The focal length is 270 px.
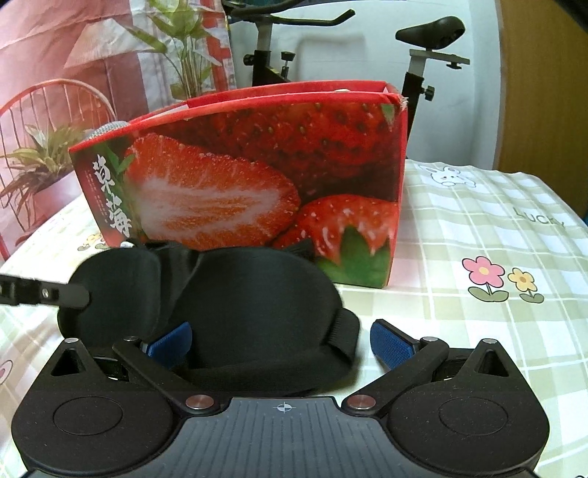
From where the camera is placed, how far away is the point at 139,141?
6.72 inches

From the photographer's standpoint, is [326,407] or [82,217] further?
[82,217]

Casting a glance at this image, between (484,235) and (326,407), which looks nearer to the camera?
(326,407)

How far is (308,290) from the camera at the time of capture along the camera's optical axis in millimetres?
141

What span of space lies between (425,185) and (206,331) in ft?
1.02

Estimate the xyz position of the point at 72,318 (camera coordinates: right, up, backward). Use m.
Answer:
(-0.164, -0.047, -0.165)

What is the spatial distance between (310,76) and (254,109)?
1222 mm

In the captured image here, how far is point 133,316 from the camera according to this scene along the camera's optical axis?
0.567 ft

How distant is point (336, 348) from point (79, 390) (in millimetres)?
101

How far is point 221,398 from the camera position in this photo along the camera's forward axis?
59 mm

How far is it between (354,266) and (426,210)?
0.470 ft

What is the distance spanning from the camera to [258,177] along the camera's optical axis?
16.1cm

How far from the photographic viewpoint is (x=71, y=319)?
16.5cm

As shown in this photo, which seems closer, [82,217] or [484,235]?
[484,235]

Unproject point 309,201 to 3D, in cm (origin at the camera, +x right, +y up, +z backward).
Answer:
(1.7, 3.3, -16.0)

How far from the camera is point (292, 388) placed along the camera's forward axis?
0.11 m

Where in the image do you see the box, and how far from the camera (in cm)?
[257,176], 16.1 cm

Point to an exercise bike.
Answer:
(434,33)

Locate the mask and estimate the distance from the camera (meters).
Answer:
(254,301), 0.142 meters

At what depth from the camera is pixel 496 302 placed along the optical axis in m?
0.15
